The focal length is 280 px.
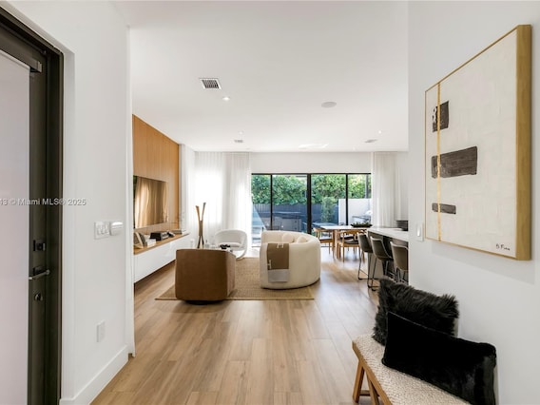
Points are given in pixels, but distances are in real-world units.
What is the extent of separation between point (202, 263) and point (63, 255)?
6.60 ft

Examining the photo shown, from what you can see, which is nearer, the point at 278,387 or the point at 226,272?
the point at 278,387

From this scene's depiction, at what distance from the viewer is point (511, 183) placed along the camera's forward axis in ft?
3.69

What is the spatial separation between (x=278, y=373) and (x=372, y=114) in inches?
154

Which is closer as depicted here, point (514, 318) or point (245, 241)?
point (514, 318)

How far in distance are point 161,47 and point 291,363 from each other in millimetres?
2969

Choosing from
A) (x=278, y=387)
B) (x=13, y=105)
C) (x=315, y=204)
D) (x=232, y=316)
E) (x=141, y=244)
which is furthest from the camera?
(x=315, y=204)

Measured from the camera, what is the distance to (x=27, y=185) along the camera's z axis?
59.0 inches

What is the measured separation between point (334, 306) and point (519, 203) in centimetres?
281

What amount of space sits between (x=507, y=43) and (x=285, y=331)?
273 centimetres

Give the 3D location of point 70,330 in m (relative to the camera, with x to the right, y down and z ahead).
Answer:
(-1.18, 0.75, 1.66)

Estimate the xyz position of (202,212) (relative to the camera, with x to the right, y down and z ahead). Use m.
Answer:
(-1.86, 0.28, 7.74)

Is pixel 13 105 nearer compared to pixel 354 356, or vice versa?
pixel 13 105

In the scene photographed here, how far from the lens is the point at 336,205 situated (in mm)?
8029

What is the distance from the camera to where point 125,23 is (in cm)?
227

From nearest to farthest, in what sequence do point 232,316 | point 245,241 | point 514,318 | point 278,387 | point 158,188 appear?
1. point 514,318
2. point 278,387
3. point 232,316
4. point 158,188
5. point 245,241

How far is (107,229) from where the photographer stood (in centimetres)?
202

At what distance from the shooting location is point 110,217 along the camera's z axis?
2.08 metres

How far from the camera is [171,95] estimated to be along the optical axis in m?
3.67

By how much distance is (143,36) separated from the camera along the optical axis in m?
2.42

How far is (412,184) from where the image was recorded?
1.98m

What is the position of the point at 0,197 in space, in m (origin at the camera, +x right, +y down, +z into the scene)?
(-1.29, -0.02, 1.35)

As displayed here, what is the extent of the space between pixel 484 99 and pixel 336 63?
1.87m
